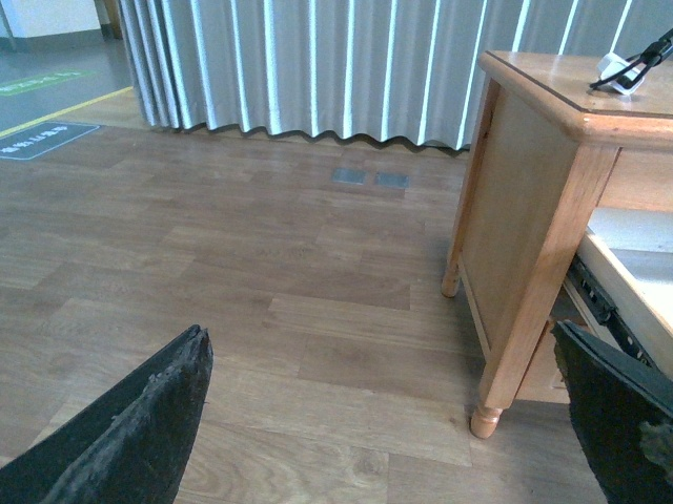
- camera range to pixel <628, 28>: 1.41 m
- camera range to pixel <403, 158>: 1.74 m
- camera range to pixel <614, 76>: 0.40 m
- camera range to pixel <445, 306>: 0.94 m
- camera range to pixel <123, 162>: 1.59 m
- camera range to pixel <21, 255>: 1.05 m
- measured distance pixel <614, 76> to pixel <628, 28>: 1.38 m
